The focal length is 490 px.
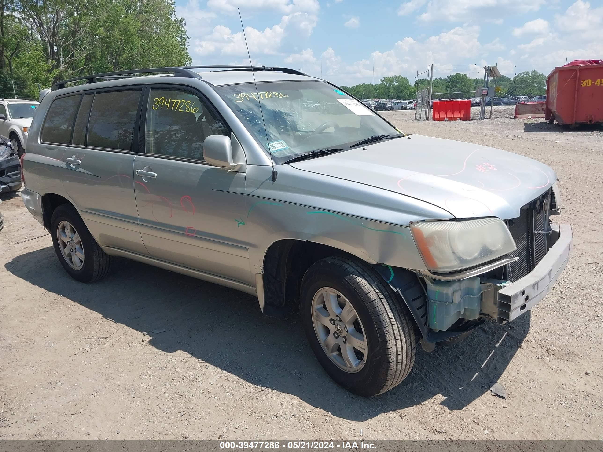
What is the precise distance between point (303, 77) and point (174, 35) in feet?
170

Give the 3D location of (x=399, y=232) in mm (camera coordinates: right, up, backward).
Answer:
(530, -37, -2631)

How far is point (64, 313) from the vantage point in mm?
4508

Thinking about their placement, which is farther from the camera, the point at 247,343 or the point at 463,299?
the point at 247,343

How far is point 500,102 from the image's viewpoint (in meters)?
54.7

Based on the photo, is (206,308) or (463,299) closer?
(463,299)

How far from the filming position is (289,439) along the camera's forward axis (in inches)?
108

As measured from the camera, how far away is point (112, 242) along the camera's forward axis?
459 centimetres

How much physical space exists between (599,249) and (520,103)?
25.9m

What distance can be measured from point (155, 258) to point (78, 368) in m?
1.08

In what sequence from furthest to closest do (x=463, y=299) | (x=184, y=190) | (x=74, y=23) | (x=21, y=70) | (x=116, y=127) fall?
(x=74, y=23), (x=21, y=70), (x=116, y=127), (x=184, y=190), (x=463, y=299)

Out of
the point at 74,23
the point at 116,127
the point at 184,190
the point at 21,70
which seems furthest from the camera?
the point at 74,23

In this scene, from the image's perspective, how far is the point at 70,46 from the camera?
1479 inches

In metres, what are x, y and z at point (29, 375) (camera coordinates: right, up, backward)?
(-1.98, -1.09, -3.54)

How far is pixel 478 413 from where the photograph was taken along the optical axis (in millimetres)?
2855

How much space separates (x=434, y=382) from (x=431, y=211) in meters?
1.24

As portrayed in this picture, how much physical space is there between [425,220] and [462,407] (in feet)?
3.98

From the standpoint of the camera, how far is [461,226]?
259cm

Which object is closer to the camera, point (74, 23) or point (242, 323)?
point (242, 323)

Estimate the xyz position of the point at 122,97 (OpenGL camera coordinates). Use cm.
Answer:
(-160, 115, -435)

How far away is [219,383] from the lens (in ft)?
10.8

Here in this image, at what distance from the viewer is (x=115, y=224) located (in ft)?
14.4

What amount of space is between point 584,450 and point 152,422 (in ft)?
7.92
